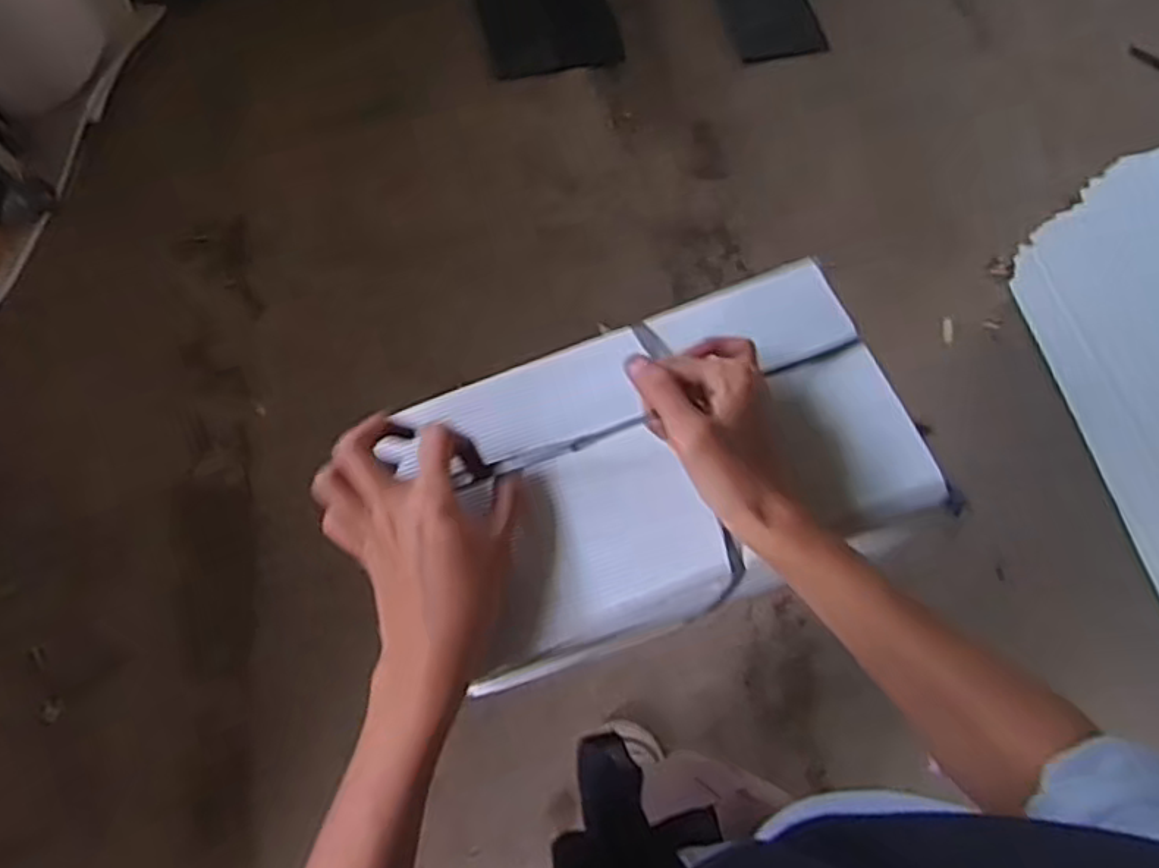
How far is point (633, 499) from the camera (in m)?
0.449
